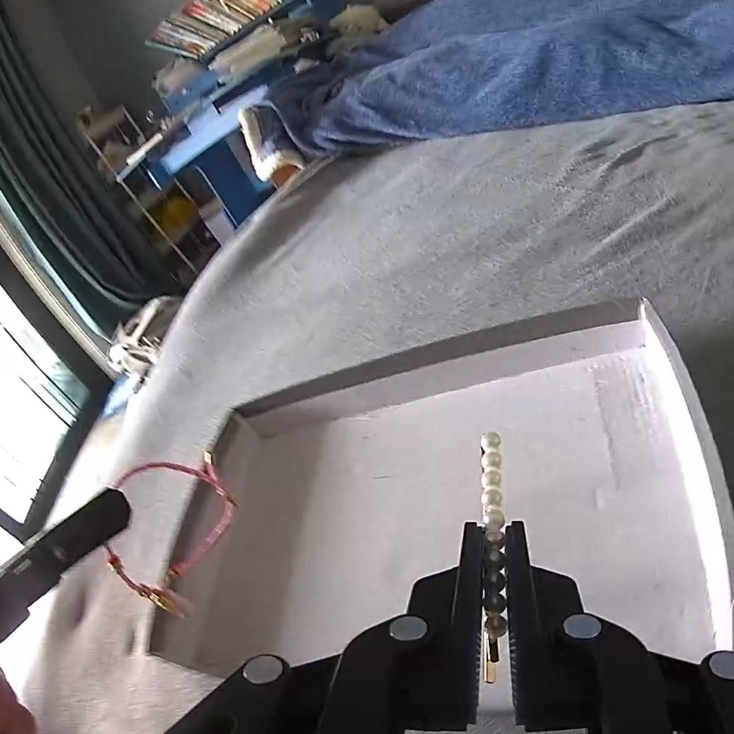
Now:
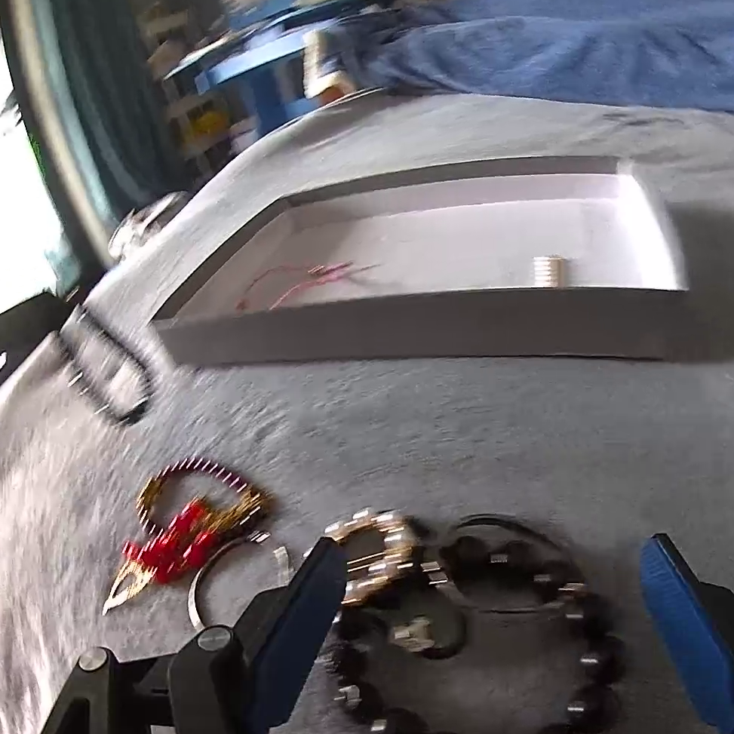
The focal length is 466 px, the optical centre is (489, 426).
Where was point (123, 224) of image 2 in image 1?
[114, 340]
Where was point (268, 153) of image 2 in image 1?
[222, 283]
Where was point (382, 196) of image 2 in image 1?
[351, 394]
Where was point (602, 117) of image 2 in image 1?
[584, 155]
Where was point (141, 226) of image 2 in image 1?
[132, 340]
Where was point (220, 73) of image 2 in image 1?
[171, 164]
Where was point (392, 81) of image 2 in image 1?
[342, 145]
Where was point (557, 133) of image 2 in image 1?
[538, 200]
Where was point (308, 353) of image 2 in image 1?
hidden
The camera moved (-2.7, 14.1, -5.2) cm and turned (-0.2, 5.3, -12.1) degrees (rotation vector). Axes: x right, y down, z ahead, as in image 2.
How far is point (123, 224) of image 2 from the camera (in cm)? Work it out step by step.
Same point in image 1: (114, 340)
Lens distortion: too large to triangulate
Estimated depth ~ 125.8 cm
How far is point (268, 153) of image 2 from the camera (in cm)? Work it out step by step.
Same point in image 1: (222, 283)
Lens distortion: too large to triangulate
Estimated depth ~ 57.2 cm
